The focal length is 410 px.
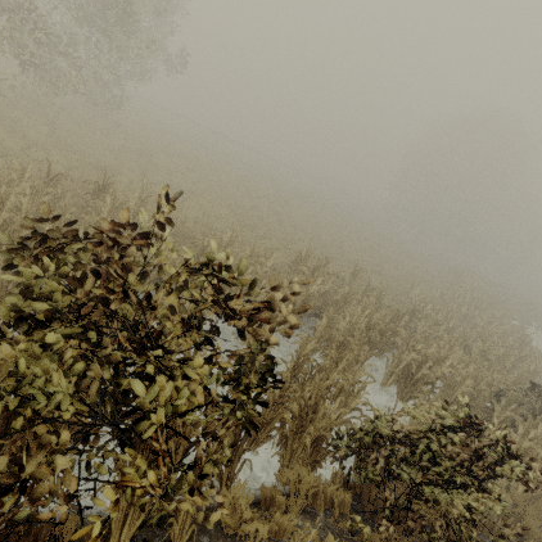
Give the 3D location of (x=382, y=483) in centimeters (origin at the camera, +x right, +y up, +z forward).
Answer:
(189, -361, 758)

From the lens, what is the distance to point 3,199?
7720 mm

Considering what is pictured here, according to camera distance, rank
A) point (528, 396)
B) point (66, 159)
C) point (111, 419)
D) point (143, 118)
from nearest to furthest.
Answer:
point (111, 419) < point (528, 396) < point (66, 159) < point (143, 118)

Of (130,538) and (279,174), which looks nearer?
(130,538)

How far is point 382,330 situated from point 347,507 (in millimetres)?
5407

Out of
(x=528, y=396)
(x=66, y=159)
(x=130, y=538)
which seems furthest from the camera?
(x=66, y=159)

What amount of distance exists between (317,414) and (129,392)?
387 cm

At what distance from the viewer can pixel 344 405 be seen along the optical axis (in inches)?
358

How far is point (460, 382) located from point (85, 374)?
1089 cm

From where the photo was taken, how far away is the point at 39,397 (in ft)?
9.99

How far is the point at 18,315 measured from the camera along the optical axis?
3.54m

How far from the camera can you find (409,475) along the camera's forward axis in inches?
263

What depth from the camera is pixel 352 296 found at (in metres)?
13.5

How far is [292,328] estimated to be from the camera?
3962 mm

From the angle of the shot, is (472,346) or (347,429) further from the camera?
(472,346)

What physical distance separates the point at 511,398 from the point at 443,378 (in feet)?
5.55

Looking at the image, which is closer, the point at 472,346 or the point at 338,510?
the point at 338,510

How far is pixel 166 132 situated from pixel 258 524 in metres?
31.9

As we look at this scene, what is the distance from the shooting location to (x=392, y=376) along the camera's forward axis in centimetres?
1202
